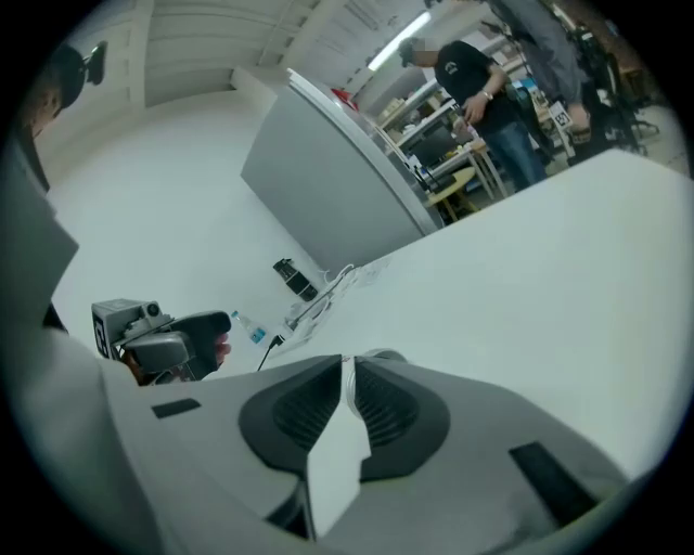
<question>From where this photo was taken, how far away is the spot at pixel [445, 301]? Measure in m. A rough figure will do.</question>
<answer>0.23 m</answer>
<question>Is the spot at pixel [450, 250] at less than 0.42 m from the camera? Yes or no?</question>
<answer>yes</answer>
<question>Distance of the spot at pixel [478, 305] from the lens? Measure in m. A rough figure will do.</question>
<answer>0.18 m</answer>
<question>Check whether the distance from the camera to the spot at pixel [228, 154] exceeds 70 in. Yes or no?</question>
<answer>no</answer>
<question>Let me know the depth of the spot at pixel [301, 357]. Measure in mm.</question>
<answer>392 mm</answer>
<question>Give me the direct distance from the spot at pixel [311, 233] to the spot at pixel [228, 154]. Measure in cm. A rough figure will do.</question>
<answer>82 cm</answer>
